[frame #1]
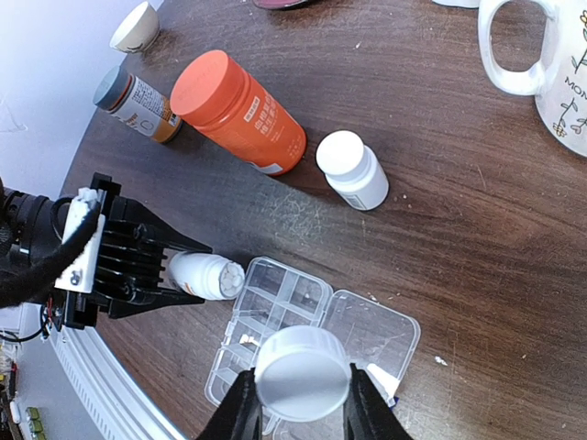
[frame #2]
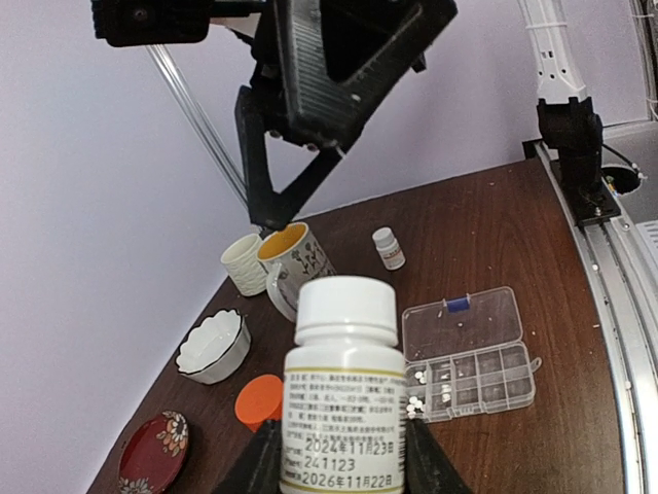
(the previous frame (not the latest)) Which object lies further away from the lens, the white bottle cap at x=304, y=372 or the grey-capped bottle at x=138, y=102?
grey-capped bottle

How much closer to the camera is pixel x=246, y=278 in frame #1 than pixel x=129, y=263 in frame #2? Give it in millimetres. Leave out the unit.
373

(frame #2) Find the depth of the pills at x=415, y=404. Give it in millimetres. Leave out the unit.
316

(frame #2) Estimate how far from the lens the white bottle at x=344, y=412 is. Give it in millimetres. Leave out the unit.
73

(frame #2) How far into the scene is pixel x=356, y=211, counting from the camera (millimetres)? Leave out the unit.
746

